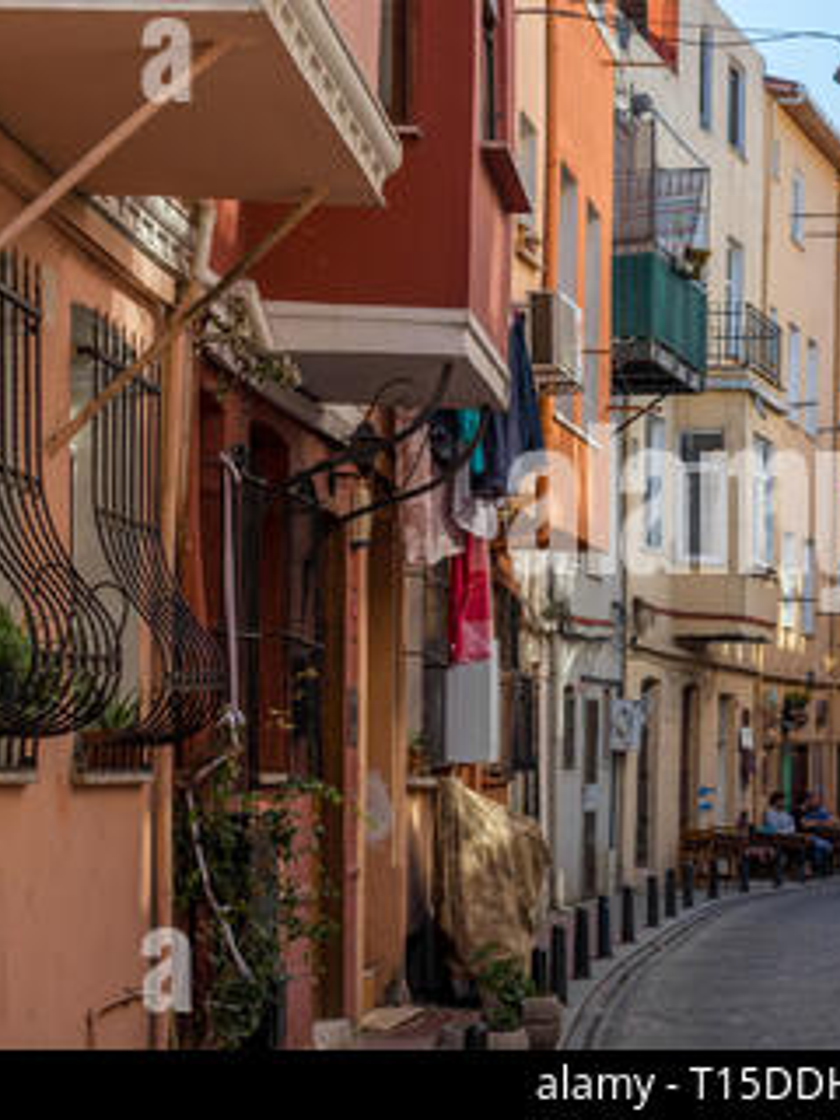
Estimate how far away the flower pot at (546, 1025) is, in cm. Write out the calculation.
Opposite edges: (544, 995), (544, 1049)
Physical size ≈ 32.6 cm
Apparent size = 1049 − 995 = 54 px
Focal length ≈ 2630 px
Distance = focal length × physical size ÷ apparent size = 2630 × 32.6 ÷ 54 = 1587.7 cm
